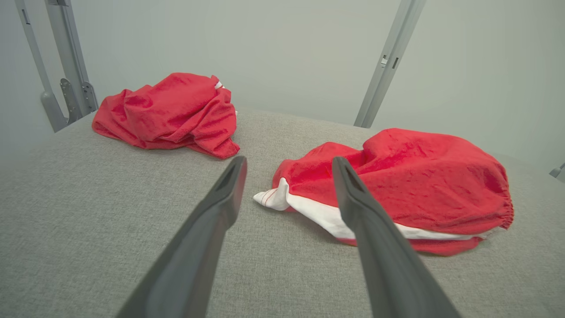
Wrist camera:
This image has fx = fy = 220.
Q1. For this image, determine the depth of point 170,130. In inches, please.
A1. about 10.3 in

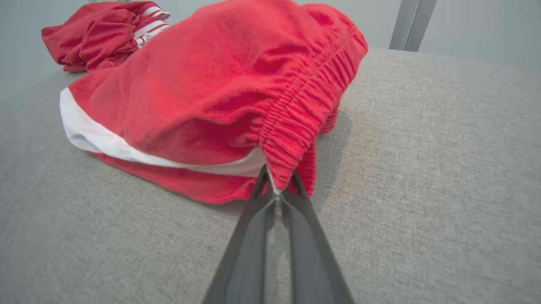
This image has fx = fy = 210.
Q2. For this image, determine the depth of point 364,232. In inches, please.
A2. about 4.6 in

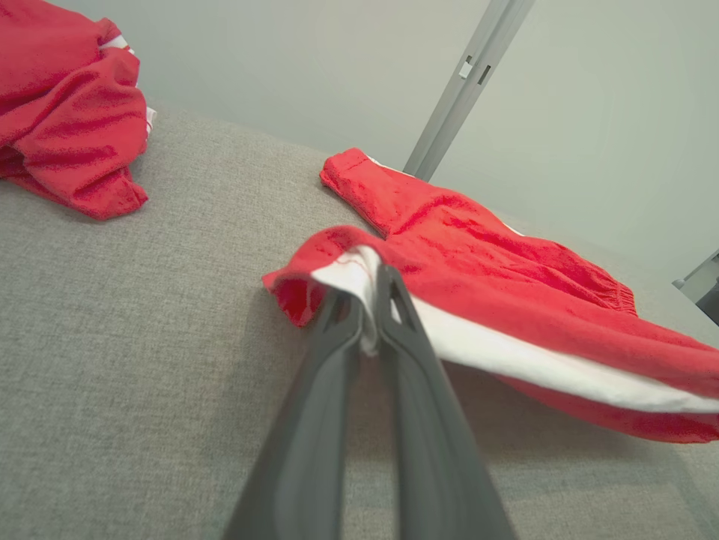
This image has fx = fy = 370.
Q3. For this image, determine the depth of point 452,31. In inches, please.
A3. about 23.6 in

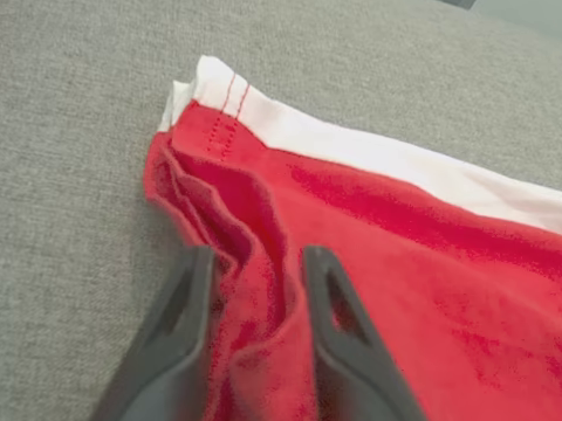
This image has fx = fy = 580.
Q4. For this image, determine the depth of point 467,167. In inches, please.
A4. about 8.0 in

